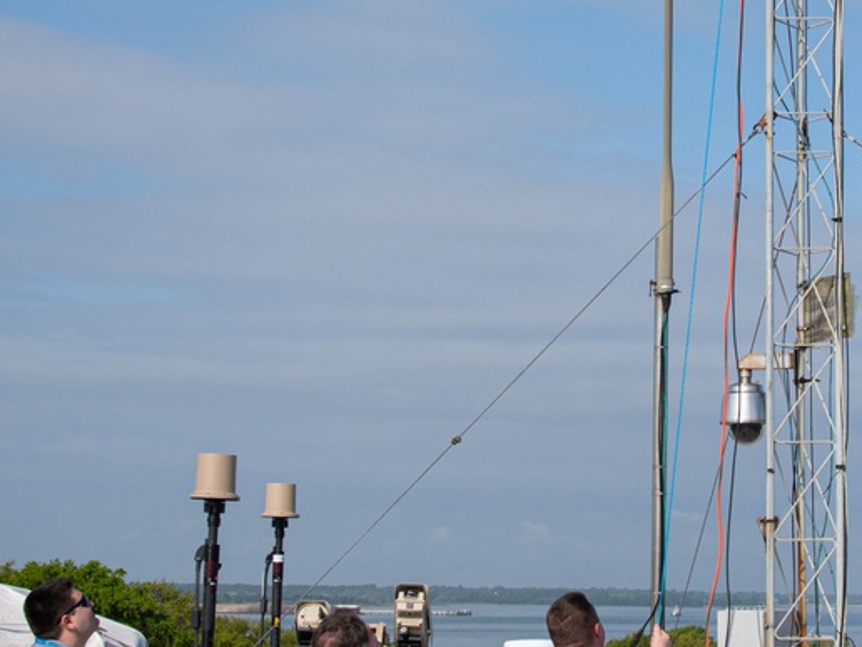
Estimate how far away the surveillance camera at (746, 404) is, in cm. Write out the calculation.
Edges: (746, 354), (746, 445)
Real size: about 42.5 cm
Apparent size = 445 - 354 = 91 px
Focal length: about 1920 px
Distance = focal length * real size / apparent size = 1920 * 42.5 / 91 = 896.7 cm
